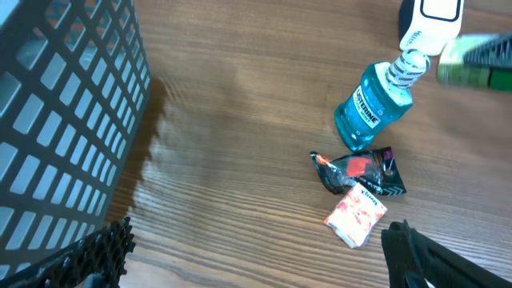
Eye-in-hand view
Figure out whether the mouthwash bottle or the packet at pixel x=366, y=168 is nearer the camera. The mouthwash bottle
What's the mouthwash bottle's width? 69 millimetres
